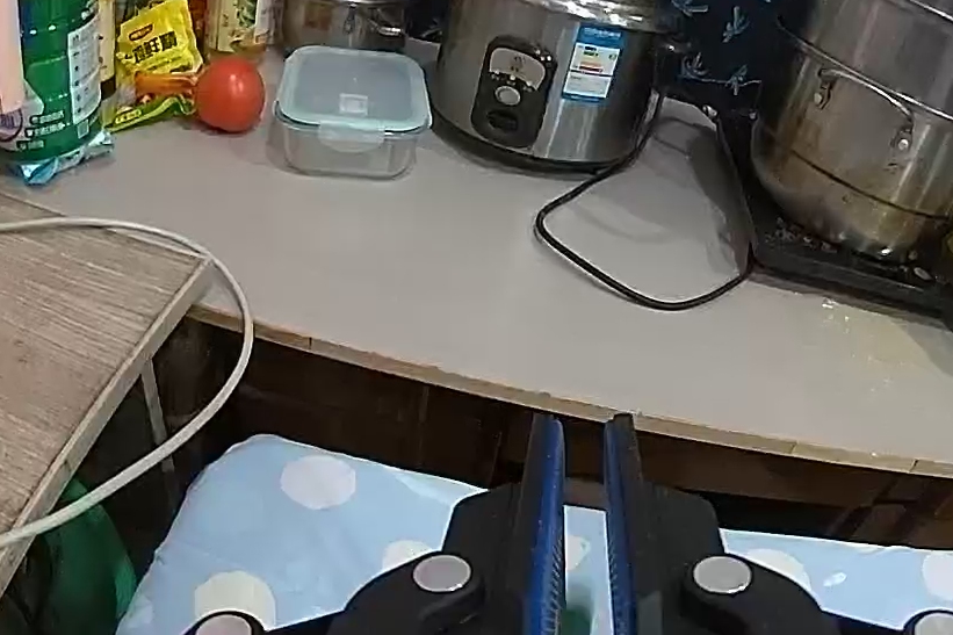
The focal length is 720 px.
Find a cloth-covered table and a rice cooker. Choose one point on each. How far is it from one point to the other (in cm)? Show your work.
Cloth-covered table: pixel (257, 587), depth ≈ 34.1 cm
Rice cooker: pixel (556, 51), depth ≈ 66.8 cm
Gap across the image ≈ 41.3 cm
Depth gap = 66.8 - 34.1 = 32.7 cm
Total distance = √(gap across the image² + depth gap²) = √(41.3² + 32.7²) = 52.7 cm
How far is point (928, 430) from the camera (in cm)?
55.8
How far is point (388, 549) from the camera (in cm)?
39.1
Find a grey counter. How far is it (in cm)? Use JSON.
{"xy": [466, 295], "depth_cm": 55.6}
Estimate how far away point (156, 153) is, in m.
0.598
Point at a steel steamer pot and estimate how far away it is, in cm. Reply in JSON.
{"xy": [907, 86], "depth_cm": 59.3}
